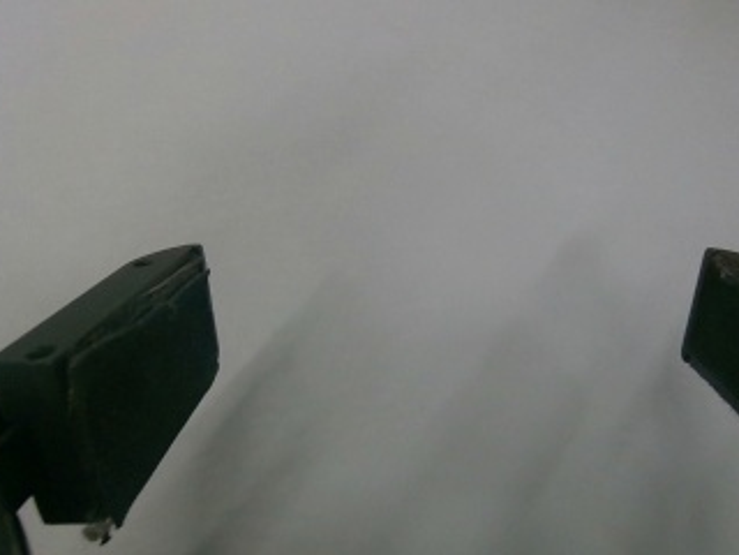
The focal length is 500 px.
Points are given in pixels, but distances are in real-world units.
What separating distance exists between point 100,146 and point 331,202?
0.069m

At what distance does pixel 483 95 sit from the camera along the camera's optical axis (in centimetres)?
15.1

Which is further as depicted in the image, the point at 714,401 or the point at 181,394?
the point at 714,401

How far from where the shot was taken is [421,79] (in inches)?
6.09

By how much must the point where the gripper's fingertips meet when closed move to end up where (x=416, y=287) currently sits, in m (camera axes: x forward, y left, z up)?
(0.018, 0.009, -0.001)

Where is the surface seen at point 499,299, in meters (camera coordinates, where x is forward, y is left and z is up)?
(0.125, -0.033, -0.006)

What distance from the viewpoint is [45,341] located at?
0.212 feet

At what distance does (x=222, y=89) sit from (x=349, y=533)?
12.8 centimetres

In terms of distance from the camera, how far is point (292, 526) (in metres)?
0.107

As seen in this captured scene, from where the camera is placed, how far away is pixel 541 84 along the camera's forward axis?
0.499 feet

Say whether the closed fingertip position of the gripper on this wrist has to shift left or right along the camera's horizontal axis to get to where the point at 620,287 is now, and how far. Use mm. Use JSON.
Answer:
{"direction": "right", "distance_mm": 44}

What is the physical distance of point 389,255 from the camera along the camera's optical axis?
132 mm

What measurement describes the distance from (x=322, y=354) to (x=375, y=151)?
6.1 centimetres

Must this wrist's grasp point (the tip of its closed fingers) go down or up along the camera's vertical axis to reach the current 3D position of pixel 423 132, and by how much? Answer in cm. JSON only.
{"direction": "up", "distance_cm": 4.5}

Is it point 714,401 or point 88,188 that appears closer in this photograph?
point 714,401

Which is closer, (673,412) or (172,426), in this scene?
(172,426)

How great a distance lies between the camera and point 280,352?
0.123 meters

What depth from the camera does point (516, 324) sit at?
0.122 metres

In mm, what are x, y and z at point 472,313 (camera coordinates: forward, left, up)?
(124, -26, -9)

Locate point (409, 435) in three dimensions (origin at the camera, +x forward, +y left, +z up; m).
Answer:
(0.113, -0.009, -0.036)

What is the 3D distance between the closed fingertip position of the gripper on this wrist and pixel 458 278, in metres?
0.018

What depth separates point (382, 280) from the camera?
0.423ft

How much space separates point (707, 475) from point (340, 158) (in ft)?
0.399

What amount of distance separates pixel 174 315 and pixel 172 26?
127mm

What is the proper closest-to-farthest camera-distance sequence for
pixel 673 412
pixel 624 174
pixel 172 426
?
pixel 172 426 → pixel 673 412 → pixel 624 174

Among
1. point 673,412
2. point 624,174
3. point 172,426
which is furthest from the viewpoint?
point 624,174

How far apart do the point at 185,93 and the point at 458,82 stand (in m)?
0.083
